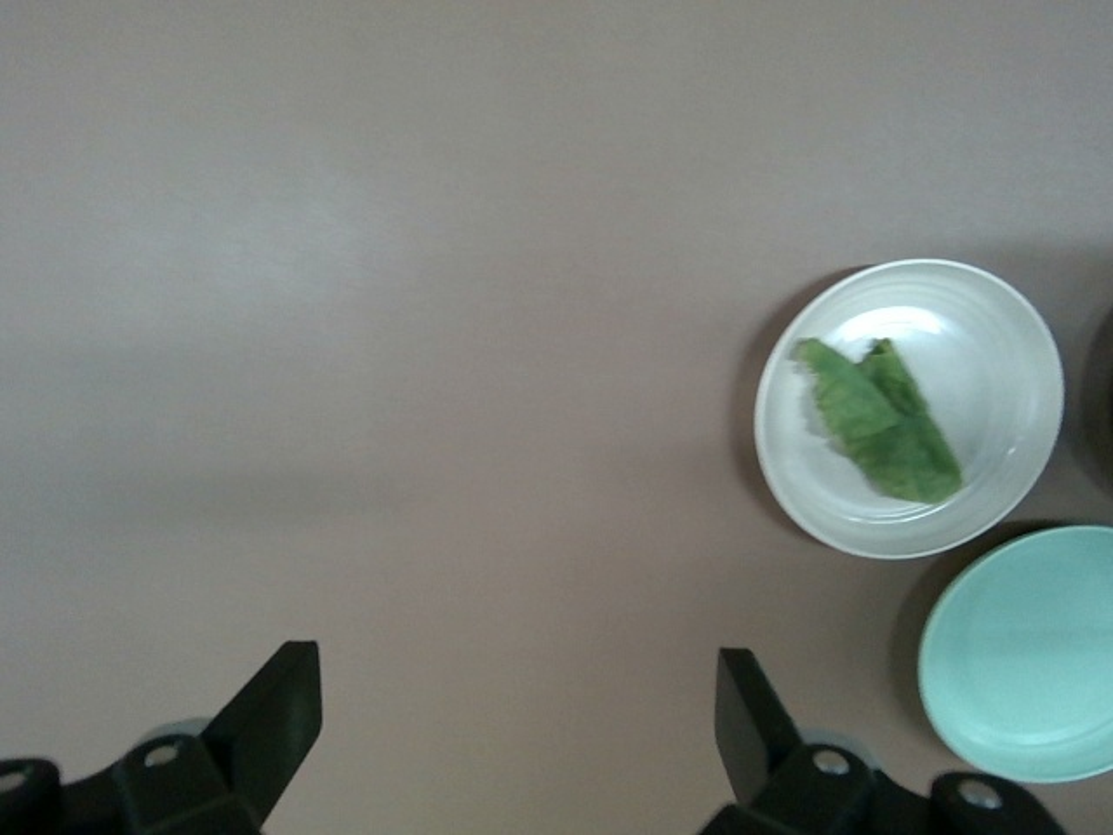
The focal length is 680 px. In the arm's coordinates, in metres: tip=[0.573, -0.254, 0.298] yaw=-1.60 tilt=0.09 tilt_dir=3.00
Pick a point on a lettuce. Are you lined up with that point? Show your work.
Lettuce: pixel (879, 421)
Going straight down, the gripper lands at: (551, 437)
Gap right in the image ≈ 0.212 m
Gap up in the image ≈ 0.013 m
Image right, in the arm's axes = (cos(yaw), sin(yaw)) = (cos(-1.60), sin(-1.60)) = (-0.029, -1.000)
Image up, in the arm's axes = (-sin(yaw), cos(yaw)) = (1.000, -0.029)
Move = gap right * image right + gap up * image up = 0.212 * (-0.029, -1.000) + 0.013 * (1.000, -0.029) = (0.007, -0.212) m
Goal = tip + move = (0.573, -0.254) + (0.007, -0.212) = (0.580, -0.466) m
Distance to move = sqrt(0.007^2 + (-0.212)^2) = 0.212 m
Lined up (within 0.02 m)? 0.212 >= 0.02, so no
